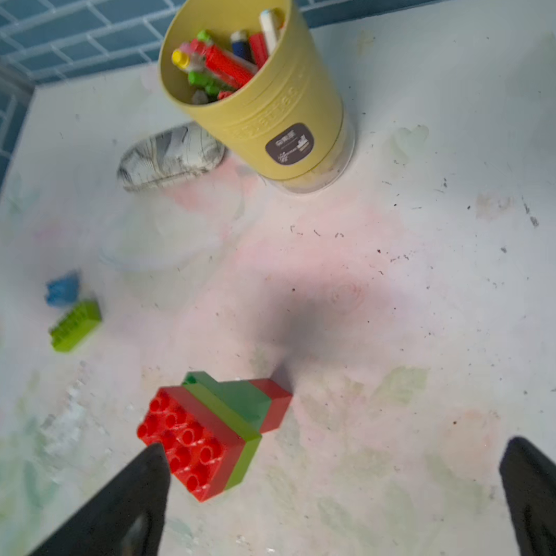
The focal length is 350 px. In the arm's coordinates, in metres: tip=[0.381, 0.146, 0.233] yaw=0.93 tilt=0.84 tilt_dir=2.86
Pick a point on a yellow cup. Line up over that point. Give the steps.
Yellow cup: pixel (283, 122)
Where the gripper would land: (429, 401)
Error right in the picture: about -0.082 m
Error up in the picture: about 0.193 m
Picture right, in the arm's axes = (cos(yaw), sin(yaw)) = (cos(0.93), sin(0.93)) = (0.598, 0.802)
Picture up, in the arm's axes = (-sin(yaw), cos(yaw)) = (-0.802, 0.598)
Move = error right * picture right + error up * picture up = -0.082 * (0.598, 0.802) + 0.193 * (-0.802, 0.598) = (-0.204, 0.050) m
New position = tip + move = (0.381, 0.146) + (-0.204, 0.050) = (0.177, 0.196) m
Length of the move = sqrt((-0.204)^2 + 0.050^2) = 0.210 m
Lined up to begin with (within 0.02 m)? 0.210 >= 0.02, so no
